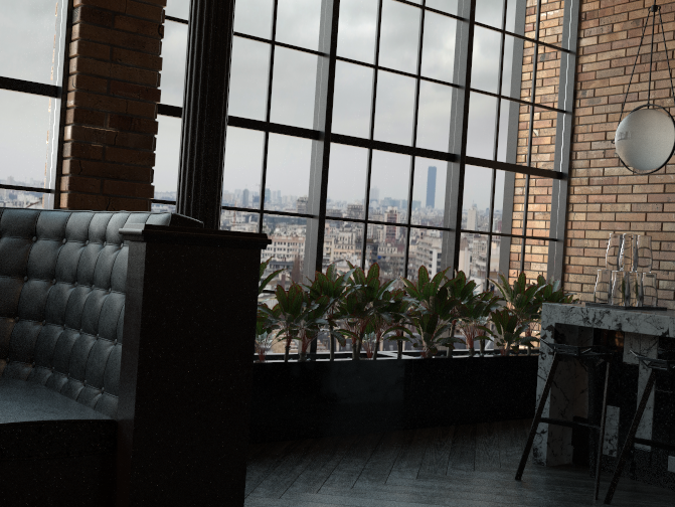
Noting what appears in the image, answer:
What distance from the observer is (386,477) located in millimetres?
4453

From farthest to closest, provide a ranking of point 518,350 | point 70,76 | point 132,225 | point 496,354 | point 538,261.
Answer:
point 538,261, point 496,354, point 518,350, point 70,76, point 132,225

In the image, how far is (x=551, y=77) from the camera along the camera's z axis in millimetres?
7236

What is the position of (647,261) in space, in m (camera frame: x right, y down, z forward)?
(1.75, 0.04, 4.93)

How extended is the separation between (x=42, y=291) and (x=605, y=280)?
2960 millimetres

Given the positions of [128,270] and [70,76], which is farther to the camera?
[70,76]

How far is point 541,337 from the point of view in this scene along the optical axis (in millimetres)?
4949

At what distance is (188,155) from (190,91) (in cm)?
29

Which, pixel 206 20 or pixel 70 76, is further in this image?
pixel 70 76

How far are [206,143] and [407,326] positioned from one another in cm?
287

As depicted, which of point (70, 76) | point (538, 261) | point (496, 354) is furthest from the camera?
point (538, 261)

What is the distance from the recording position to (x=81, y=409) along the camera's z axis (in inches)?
124

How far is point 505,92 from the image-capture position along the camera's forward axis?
6.93 metres

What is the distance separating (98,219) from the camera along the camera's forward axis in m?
3.64

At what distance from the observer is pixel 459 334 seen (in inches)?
265

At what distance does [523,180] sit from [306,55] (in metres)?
2.22

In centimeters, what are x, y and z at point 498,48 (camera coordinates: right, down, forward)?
(125, -159, 687)

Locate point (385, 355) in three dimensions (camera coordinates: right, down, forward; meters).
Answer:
(0.32, 0.67, 5.83)

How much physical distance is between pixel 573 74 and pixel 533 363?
2.51 m

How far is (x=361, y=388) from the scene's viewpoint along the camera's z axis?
18.0 ft

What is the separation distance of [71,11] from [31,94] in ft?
1.62

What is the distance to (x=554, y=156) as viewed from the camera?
729 cm

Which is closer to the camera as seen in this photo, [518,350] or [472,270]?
[518,350]
